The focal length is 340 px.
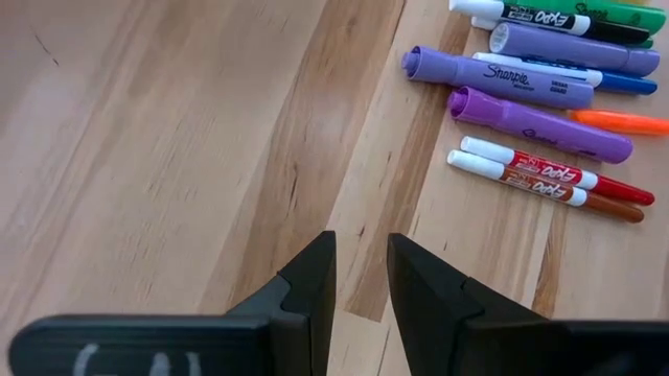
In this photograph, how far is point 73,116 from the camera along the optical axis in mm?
153

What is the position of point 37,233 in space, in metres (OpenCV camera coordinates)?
(-0.129, 0.018, 0.144)

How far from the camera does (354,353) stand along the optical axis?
16.9 centimetres

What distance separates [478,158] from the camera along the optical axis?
0.193 meters

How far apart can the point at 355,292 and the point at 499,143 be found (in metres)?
0.125

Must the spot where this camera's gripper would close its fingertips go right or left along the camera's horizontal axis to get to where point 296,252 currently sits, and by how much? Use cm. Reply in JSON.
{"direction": "left", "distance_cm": 3.0}

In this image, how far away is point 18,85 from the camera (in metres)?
0.149

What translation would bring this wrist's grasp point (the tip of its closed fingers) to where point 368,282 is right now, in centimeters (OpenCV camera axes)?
(0.6, 2.8, 6.6)

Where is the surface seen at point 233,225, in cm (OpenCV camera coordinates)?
(-5.0, 1.6, 16.4)

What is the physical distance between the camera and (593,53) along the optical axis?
212mm

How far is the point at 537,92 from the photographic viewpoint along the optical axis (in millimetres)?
201

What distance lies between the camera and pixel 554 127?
0.655 ft

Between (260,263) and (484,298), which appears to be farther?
(260,263)

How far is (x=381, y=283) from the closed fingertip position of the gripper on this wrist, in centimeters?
7.5

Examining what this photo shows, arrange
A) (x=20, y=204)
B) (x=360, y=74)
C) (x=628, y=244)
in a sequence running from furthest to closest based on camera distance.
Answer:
(x=628, y=244) → (x=360, y=74) → (x=20, y=204)

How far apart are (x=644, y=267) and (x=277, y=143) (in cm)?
24.8

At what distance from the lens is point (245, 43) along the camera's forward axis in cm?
17.6

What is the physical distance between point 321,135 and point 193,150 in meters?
0.064

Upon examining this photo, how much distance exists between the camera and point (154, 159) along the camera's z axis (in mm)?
159

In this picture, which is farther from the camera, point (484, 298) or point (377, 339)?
point (377, 339)

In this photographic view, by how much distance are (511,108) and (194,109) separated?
173 mm

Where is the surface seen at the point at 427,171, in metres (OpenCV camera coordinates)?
(0.051, -0.011, 0.192)

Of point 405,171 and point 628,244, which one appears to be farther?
point 628,244

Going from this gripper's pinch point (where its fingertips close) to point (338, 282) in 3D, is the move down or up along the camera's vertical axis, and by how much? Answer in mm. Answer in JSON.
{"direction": "down", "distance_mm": 27}

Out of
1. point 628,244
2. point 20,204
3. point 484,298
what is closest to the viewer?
point 484,298

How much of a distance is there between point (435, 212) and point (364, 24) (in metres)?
0.115

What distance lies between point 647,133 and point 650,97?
3.3 cm
